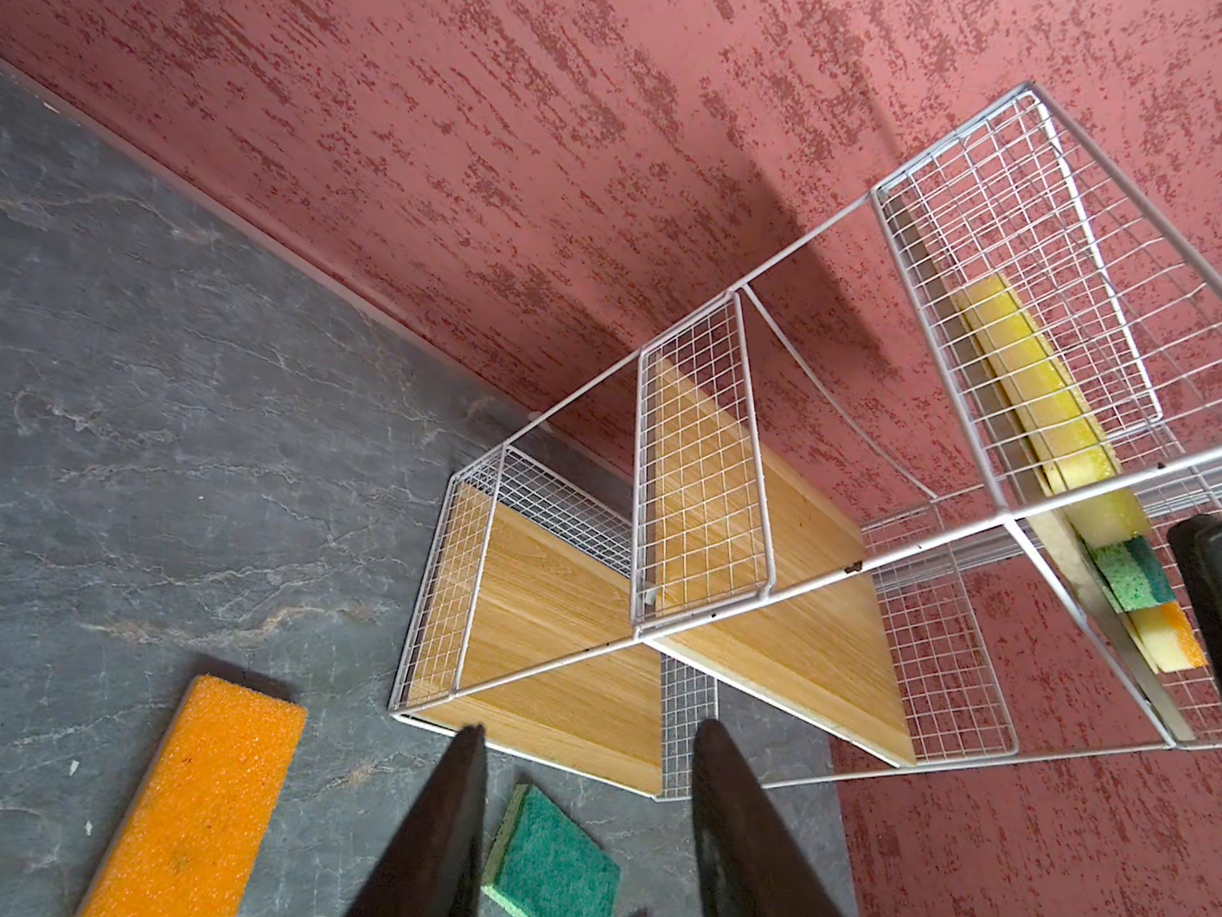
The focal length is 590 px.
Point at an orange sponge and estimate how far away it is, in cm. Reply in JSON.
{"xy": [166, 891], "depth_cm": 29.3}
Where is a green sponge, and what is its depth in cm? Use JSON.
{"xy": [553, 876], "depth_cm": 44.5}
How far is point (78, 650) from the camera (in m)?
0.320
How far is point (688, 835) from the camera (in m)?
0.591
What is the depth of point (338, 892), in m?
0.362
